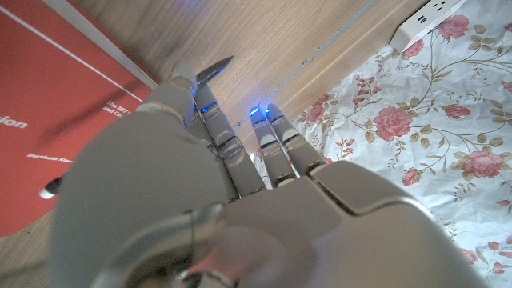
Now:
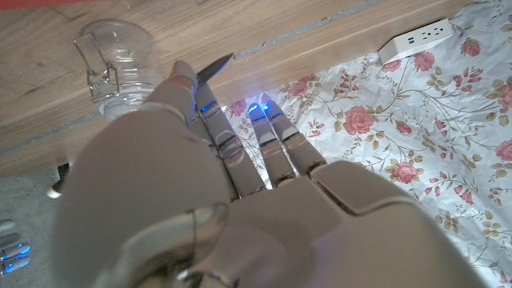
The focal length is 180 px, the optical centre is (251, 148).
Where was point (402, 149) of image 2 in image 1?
[466, 136]
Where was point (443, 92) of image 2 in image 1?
[499, 49]
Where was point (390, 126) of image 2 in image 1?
[437, 116]
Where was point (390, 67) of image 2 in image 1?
[411, 52]
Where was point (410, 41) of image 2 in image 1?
[421, 20]
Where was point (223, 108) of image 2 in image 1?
[252, 155]
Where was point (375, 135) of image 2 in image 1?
[420, 132]
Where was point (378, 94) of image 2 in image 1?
[407, 86]
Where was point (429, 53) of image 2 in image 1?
[457, 16]
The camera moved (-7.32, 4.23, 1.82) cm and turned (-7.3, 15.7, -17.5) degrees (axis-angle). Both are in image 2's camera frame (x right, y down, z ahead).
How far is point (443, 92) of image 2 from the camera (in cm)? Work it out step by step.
In image 1: (499, 49)
Lens distortion: small, but non-square pixels can throw off triangulation
Estimated depth ≈ 52.2 cm
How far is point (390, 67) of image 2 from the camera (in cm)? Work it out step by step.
In image 1: (411, 52)
Lens distortion: small, but non-square pixels can throw off triangulation
Estimated depth ≈ 55.0 cm
